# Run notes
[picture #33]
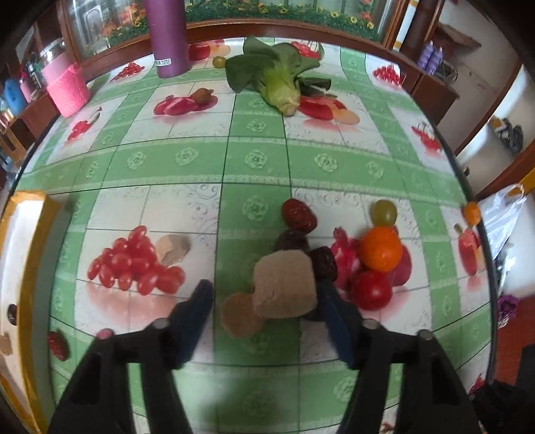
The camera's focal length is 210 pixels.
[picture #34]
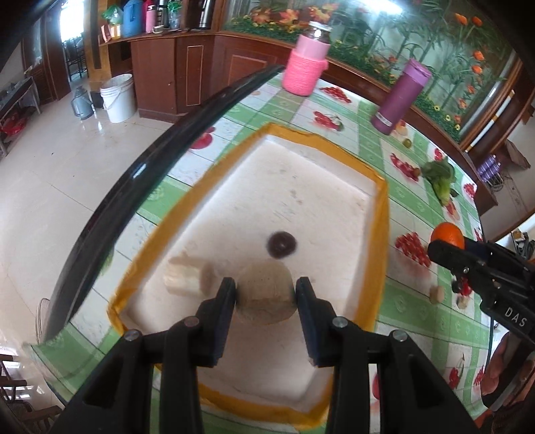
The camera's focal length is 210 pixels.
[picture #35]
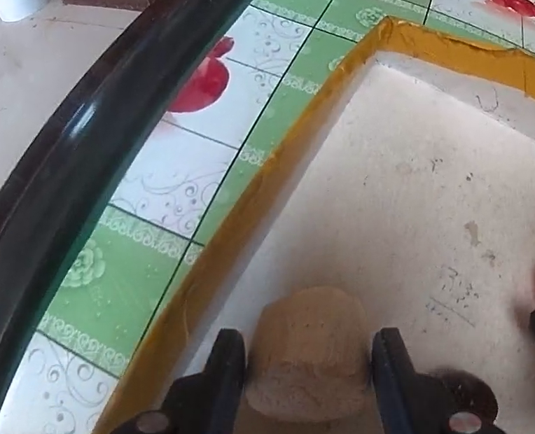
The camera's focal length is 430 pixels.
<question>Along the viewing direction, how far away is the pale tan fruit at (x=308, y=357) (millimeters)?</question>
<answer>109</answer>
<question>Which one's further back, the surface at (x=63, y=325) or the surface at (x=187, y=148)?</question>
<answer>surface at (x=187, y=148)</answer>
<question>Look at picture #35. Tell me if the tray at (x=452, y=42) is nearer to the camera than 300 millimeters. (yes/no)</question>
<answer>yes</answer>
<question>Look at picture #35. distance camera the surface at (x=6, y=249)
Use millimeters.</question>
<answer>155</answer>
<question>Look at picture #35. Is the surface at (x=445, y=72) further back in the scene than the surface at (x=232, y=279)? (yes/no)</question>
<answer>yes</answer>
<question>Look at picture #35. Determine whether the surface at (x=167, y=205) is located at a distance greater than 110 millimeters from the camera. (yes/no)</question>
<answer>yes</answer>
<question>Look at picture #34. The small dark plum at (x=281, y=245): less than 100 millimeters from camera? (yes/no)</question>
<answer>no</answer>
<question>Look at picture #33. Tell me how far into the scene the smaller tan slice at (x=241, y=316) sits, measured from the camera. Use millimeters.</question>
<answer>114</answer>
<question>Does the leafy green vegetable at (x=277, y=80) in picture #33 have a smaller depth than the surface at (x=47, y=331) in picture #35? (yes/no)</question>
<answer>no</answer>
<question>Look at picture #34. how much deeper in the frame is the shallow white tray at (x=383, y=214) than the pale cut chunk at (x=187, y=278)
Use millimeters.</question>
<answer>71</answer>
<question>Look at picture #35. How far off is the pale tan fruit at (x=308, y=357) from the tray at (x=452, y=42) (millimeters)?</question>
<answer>156</answer>
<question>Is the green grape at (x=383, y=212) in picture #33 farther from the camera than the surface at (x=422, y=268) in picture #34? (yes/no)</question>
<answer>no</answer>
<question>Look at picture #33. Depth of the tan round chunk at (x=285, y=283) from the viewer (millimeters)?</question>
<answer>103</answer>
